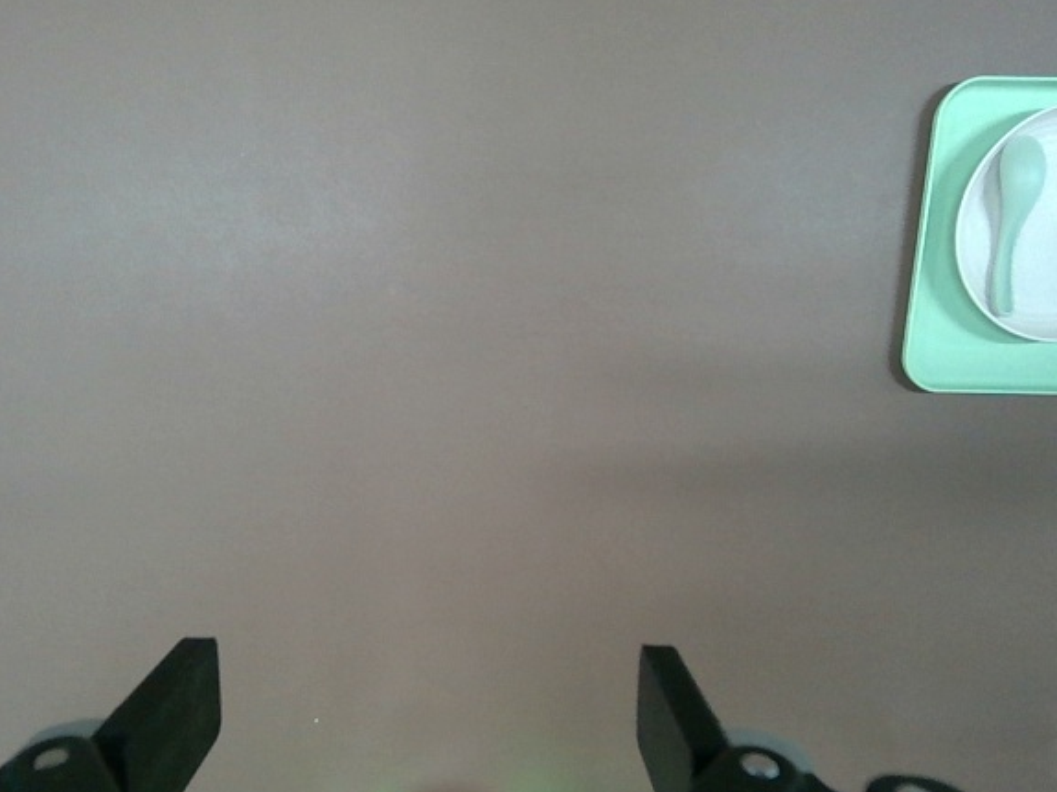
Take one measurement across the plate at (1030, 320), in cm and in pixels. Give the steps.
Actual size ≈ 16.3 cm
Edges: (1006, 135), (1006, 329)
Apparent size = 329 − 135 = 194 px
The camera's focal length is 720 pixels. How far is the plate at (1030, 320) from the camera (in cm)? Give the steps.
Distance from the camera = focal length × actual size ÷ apparent size = 720 × 16.3 ÷ 194 = 60.5 cm
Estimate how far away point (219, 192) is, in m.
0.613
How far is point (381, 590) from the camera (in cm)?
68.0
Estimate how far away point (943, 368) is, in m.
0.637
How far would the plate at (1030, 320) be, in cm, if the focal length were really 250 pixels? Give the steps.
Distance from the camera = focal length × actual size ÷ apparent size = 250 × 16.3 ÷ 194 = 21.0 cm
